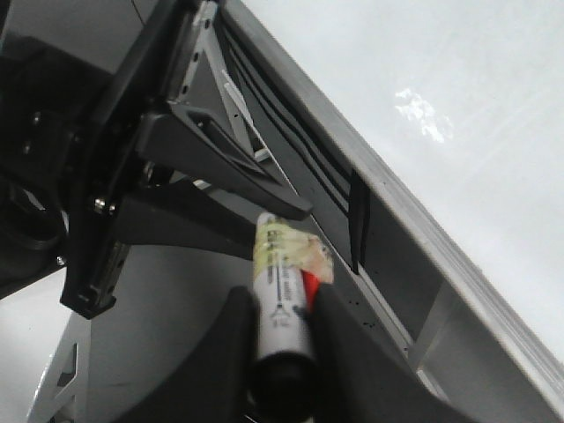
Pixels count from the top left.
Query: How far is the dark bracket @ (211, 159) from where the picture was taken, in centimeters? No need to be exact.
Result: 17 centimeters, roughly.
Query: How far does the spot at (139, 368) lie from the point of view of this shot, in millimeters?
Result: About 1105 millimeters.
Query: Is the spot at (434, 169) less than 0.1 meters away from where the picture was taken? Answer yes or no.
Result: no
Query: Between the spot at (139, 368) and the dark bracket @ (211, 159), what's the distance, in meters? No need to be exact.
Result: Best guess: 1.08 meters.
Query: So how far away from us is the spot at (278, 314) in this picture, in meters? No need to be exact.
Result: Its depth is about 0.10 meters.
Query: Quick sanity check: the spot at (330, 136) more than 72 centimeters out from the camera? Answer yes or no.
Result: no
